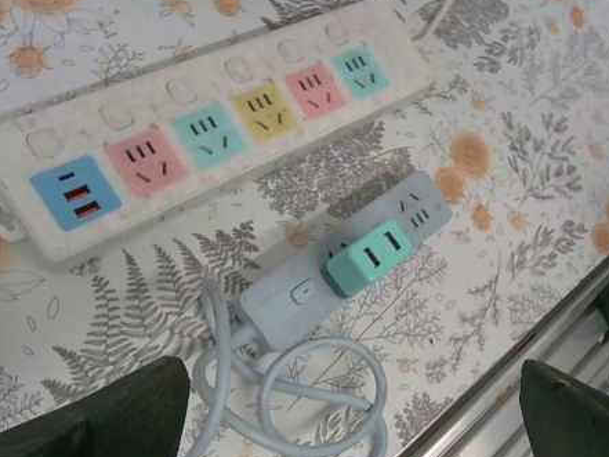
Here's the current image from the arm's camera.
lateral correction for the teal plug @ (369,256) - Right by 0.010 m
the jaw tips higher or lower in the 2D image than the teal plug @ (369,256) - Lower
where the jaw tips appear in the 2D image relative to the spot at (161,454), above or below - Above
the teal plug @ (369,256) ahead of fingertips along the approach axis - 0.140 m
